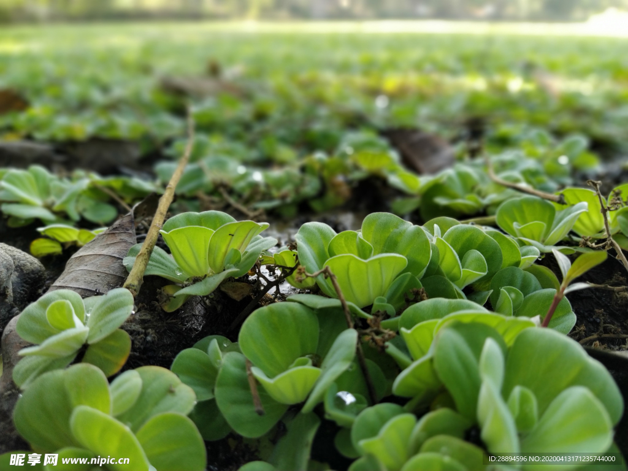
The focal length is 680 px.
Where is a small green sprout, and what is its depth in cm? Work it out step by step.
Location: (203, 254)
Edges: (129, 270), (267, 226)
Apparent span = √((267 - 129)² + (270 - 226)²) = 145 px
Real span ≈ 5.5 cm
Distance = focal length × real span / apparent span = 680 × 5.5 / 145 = 25.8 cm
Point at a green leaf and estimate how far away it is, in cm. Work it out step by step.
Location: (557, 370)
Edges: (510, 351), (620, 395)
Apparent span = √((620 - 510)² + (395 - 351)²) = 118 px
Real span ≈ 3.7 cm
Distance = focal length × real span / apparent span = 680 × 3.7 / 118 = 21.3 cm
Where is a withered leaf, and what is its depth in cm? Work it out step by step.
Location: (100, 261)
Edges: (52, 290), (134, 225)
Apparent span = √((134 - 52)² + (290 - 225)²) = 105 px
Real span ≈ 4.3 cm
Distance = focal length × real span / apparent span = 680 × 4.3 / 105 = 27.8 cm
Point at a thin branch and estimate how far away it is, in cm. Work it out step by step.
Location: (158, 216)
Edges: (132, 292), (190, 111)
Apparent span = √((190 - 132)² + (292 - 111)²) = 190 px
Real span ≈ 7.8 cm
Distance = focal length × real span / apparent span = 680 × 7.8 / 190 = 27.9 cm
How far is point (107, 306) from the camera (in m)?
0.236
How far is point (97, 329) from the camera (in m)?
0.234
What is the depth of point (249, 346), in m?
0.228
